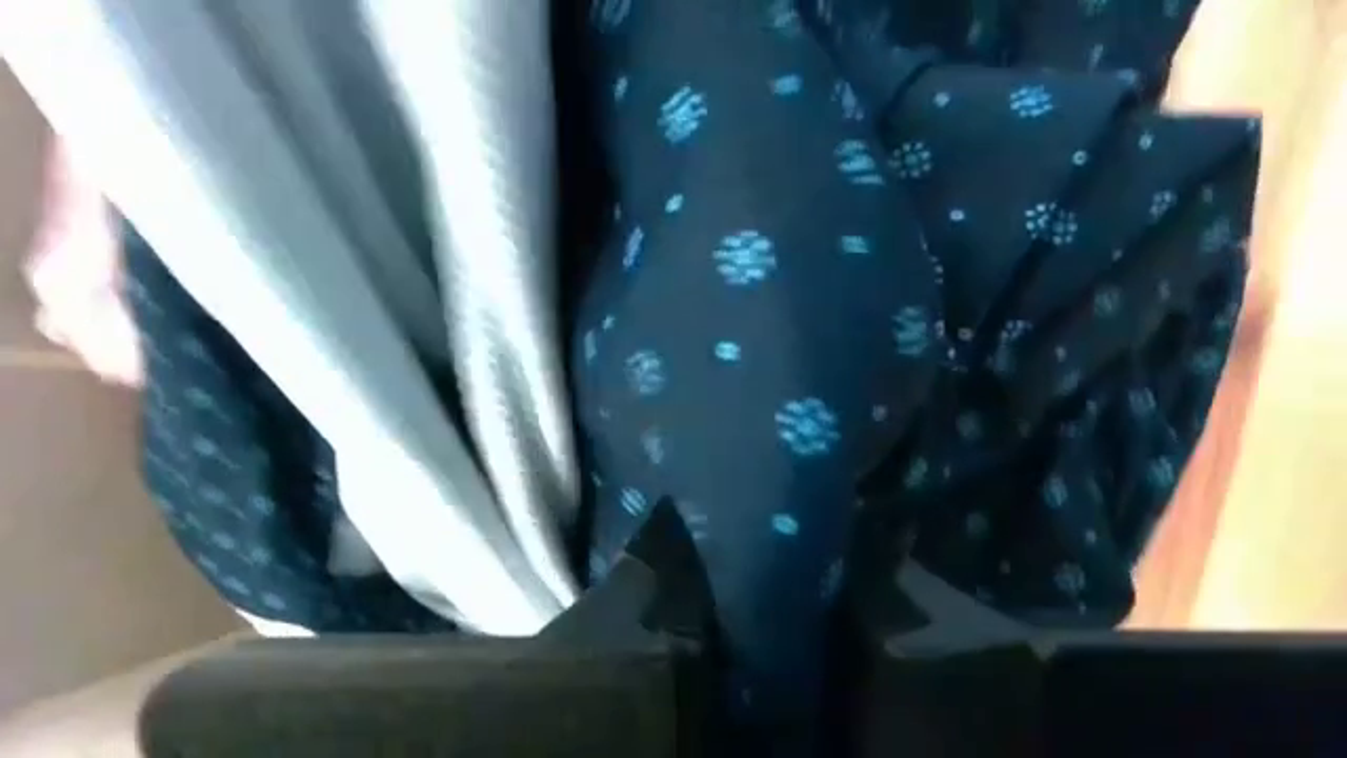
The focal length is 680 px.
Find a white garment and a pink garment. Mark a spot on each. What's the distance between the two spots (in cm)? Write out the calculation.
White garment: pixel (264, 224), depth ≈ 10.0 cm
Pink garment: pixel (72, 264), depth ≈ 22.8 cm
Offset across the image ≈ 14.4 cm
Depth offset = 22.8 − 10.0 = 12.8 cm
Straight-line distance = √(offset across the image² + depth offset²) = √(14.4² + 12.8²) = 19.3 cm
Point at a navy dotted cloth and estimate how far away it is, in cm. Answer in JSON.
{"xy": [910, 306], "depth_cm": 8.2}
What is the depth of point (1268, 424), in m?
0.239
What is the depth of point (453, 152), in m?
0.102
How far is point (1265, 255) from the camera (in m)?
0.239
